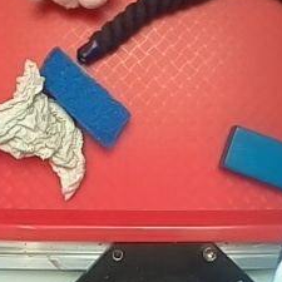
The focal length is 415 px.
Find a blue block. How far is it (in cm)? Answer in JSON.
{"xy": [270, 161], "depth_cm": 27.8}
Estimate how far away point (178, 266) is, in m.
0.271
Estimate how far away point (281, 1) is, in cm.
29.5
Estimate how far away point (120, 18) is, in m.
0.294
